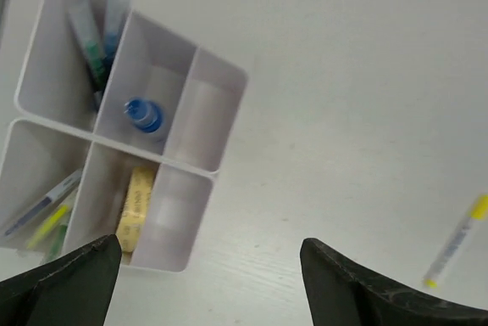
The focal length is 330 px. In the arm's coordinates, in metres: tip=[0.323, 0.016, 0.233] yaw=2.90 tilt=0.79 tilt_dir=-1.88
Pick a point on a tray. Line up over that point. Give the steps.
Tray: pixel (225, 68)
Going straight down, the gripper lands at: (205, 207)
Error right in the image ≈ 0.017 m
Error up in the image ≈ 0.120 m
Image right, in the arm's axes = (cos(yaw), sin(yaw)) = (cos(2.90), sin(2.90)) = (-0.971, 0.239)
Image up, in the arm's axes = (-sin(yaw), cos(yaw)) = (-0.239, -0.971)
Move = error right × image right + error up × image up = 0.017 × (-0.971, 0.239) + 0.120 × (-0.239, -0.971) = (-0.045, -0.112) m
New position = tip + move = (0.323, 0.016) + (-0.045, -0.112) = (0.278, -0.096) m
Length of the move = √((-0.045)² + (-0.112)²) = 0.121 m
Lined up before moving (within 0.02 m)? 0.121 ≥ 0.02, so no
